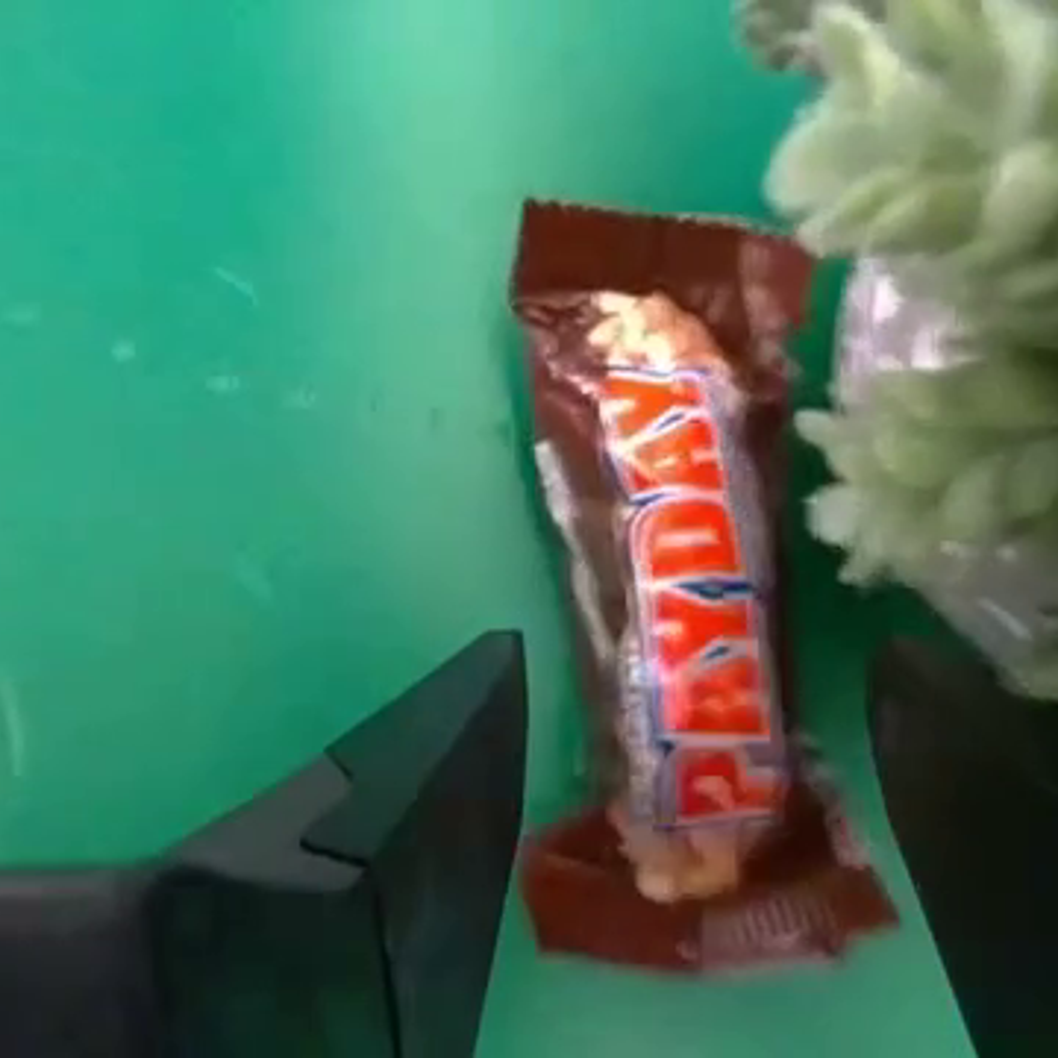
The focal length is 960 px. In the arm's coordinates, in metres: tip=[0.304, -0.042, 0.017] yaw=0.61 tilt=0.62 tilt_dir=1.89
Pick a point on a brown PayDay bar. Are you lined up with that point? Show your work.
Brown PayDay bar: at (680, 589)
Spot straight below the gripper: (686, 691)
Error right in the image: about -0.001 m
Error up in the image: about 0.011 m
Image right, in the arm's axes = (cos(yaw), sin(yaw)) = (cos(0.61), sin(0.61)) = (0.820, 0.573)
Image up, in the arm's axes = (-sin(yaw), cos(yaw)) = (-0.573, 0.820)
Move = error right * image right + error up * image up = -0.001 * (0.820, 0.573) + 0.011 * (-0.573, 0.820) = (-0.007, 0.008) m
Target = tip + move = (0.304, -0.042) + (-0.007, 0.008) = (0.297, -0.034) m
Distance to move = sqrt((-0.007)^2 + 0.008^2) = 0.011 m
Lined up (within 0.02 m)? 0.011 < 0.02, so yes
